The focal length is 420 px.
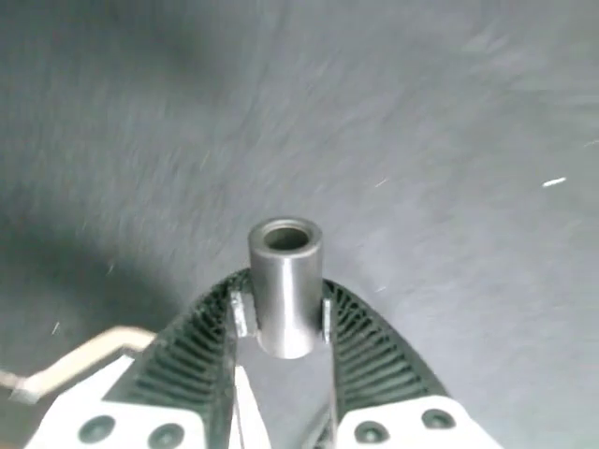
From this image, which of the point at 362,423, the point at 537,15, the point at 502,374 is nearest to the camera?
the point at 362,423

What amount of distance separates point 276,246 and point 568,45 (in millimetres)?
183

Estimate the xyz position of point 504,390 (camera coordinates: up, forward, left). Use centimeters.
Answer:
(-10.3, 26.5, -12.0)

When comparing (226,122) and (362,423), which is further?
(226,122)

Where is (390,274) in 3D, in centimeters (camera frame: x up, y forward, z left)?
(-2.8, 23.4, -4.4)

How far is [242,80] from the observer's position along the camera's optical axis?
195mm

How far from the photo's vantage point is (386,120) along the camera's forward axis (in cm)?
20.8

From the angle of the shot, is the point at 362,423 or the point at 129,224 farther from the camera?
the point at 129,224

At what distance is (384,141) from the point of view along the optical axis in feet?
0.69

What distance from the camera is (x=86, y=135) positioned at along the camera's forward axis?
7.70 inches

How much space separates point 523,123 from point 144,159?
0.19 meters

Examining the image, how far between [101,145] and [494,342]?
9.47 inches

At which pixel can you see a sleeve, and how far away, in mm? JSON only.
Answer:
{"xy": [285, 271], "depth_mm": 109}

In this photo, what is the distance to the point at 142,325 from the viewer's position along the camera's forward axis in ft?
0.74

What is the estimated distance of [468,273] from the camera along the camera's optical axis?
0.24 meters

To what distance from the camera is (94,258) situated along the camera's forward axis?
0.21 meters

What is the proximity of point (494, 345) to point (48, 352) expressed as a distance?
0.25 meters

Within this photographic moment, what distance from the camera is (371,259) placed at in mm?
230
